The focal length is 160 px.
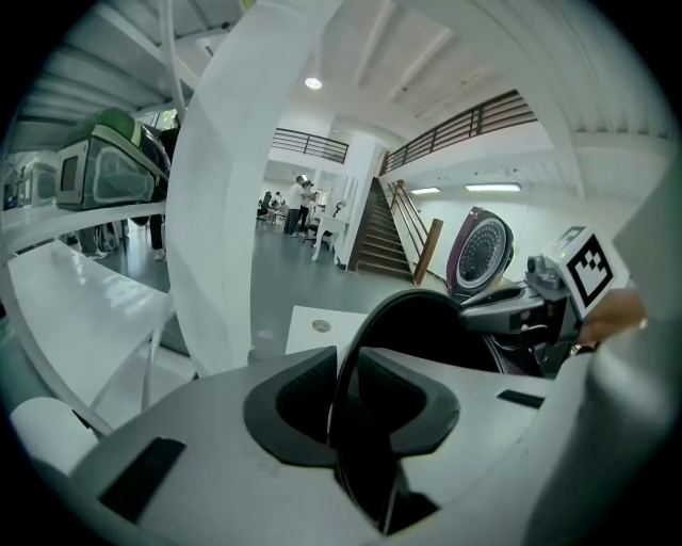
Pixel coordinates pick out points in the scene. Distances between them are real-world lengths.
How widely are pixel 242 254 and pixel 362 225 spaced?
6.938 ft

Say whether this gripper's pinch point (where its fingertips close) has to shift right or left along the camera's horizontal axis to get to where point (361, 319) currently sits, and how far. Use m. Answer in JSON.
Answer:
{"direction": "right", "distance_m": 0.052}

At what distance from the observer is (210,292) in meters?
0.412

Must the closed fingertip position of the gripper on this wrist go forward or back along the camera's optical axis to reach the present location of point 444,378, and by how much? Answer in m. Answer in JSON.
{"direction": "back", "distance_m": 0.049}

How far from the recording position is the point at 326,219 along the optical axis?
103.92 inches

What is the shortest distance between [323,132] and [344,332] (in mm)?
6568

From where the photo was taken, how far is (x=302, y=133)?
4437 mm

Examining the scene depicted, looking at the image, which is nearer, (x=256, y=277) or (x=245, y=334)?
(x=245, y=334)

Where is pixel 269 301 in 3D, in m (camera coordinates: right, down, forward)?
(-0.788, 0.318, 1.560)

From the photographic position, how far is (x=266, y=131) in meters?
0.417

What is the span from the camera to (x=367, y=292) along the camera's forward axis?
7.483 ft

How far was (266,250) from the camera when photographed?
2.773 m

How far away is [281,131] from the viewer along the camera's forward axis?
4.327 metres

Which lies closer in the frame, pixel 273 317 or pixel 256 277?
pixel 273 317

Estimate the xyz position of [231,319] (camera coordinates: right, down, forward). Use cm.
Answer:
(-42.5, 18.3, 51.7)

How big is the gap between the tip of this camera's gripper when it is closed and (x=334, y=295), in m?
1.906

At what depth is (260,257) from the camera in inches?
94.66

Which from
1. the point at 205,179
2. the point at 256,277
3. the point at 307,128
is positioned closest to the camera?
the point at 205,179

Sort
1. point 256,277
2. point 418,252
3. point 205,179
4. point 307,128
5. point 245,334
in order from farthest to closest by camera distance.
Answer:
point 307,128
point 418,252
point 256,277
point 245,334
point 205,179

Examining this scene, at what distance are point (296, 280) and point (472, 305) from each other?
2070mm

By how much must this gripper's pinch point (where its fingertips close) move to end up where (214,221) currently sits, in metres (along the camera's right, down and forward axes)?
(-0.357, -0.186, 0.241)

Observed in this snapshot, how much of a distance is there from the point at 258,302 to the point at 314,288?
2.415 feet

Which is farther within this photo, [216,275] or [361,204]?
[361,204]

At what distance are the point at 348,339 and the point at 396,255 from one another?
317.9 centimetres

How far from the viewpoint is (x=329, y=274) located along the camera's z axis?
2.527m

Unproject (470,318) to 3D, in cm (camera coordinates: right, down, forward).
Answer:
(14.3, 5.5, 15.3)

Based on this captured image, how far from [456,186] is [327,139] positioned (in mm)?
4391
